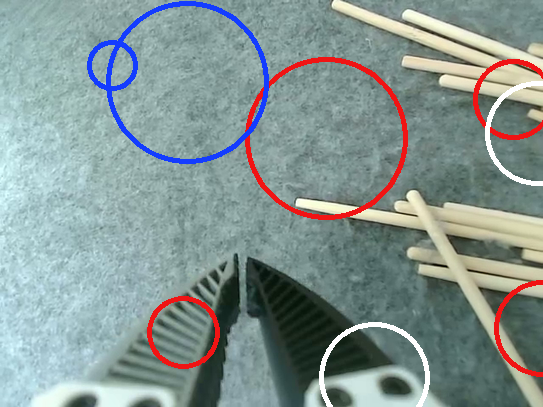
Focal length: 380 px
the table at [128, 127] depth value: 238 millimeters
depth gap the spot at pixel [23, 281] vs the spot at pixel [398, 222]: 55 millimeters
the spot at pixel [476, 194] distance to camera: 171 millimeters
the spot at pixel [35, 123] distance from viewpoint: 263 millimeters
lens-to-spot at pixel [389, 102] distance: 195 millimeters
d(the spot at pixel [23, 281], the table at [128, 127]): 111 millimeters
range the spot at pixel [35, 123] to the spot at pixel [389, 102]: 232 millimeters
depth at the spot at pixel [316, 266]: 181 millimeters
